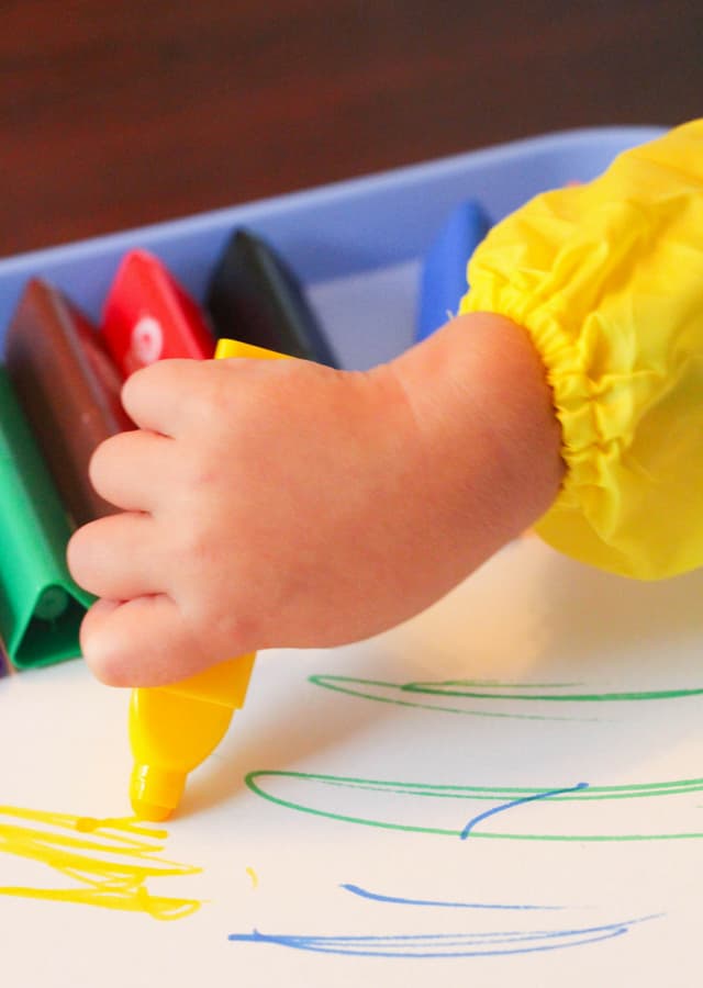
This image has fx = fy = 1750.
Operator: Measured side to side, is the black marker at 264,302 larger than 6 cm?
[A] Yes
[B] No
Robot: B
Operator: For this image, determine the depth of the yellow marker at 186,708.
[A] 55.8 cm
[B] 32.4 cm
Robot: B
Operator: Estimate the camera's range to the black marker at 264,302.
[A] 21.1 cm
[B] 11.0 cm
[C] 40.5 cm
[D] 77.7 cm
Robot: C
Operator: Determine whether the yellow marker at 186,708 is narrower than 4 cm.
[A] No
[B] Yes
Robot: B
Operator: Would the red marker at 152,316 go between two walls 5.4 cm apart?
[A] No
[B] Yes
Robot: B
